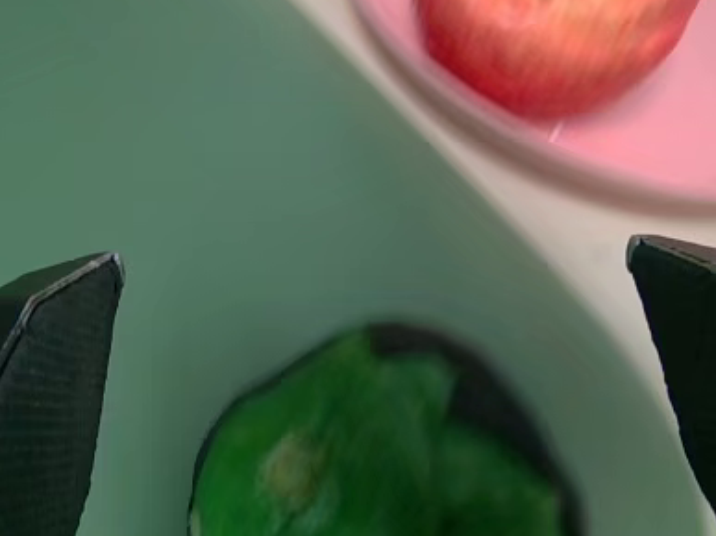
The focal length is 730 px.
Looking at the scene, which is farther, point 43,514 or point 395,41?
point 395,41

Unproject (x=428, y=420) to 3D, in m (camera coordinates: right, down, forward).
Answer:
(0.011, 0.023, 0.115)

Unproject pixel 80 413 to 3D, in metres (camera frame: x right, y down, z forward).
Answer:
(-0.032, 0.017, 0.083)

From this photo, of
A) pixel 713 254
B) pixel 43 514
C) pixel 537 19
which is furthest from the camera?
pixel 537 19

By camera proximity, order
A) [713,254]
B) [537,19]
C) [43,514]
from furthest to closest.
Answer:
1. [537,19]
2. [713,254]
3. [43,514]

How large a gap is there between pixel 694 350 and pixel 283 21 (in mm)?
179

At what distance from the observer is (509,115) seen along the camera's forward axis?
21.6 cm

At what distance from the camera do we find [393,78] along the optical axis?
225 millimetres

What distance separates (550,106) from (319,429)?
0.138 m

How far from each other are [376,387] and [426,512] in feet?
0.065

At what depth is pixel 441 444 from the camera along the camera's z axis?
0.114 metres

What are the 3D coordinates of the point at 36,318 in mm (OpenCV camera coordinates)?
(-33, 5, 72)

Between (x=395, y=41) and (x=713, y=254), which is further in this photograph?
(x=395, y=41)

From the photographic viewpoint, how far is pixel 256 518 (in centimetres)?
10.8

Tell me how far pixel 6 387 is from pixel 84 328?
0.022 metres

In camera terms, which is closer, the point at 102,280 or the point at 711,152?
the point at 102,280

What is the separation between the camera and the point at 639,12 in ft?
0.653

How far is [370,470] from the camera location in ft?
0.360

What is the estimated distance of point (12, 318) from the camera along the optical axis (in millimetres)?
70

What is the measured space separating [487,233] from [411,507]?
0.107m

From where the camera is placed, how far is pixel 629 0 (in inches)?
7.70

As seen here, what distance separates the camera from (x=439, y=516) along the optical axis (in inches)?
4.31

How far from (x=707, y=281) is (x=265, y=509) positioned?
0.219ft
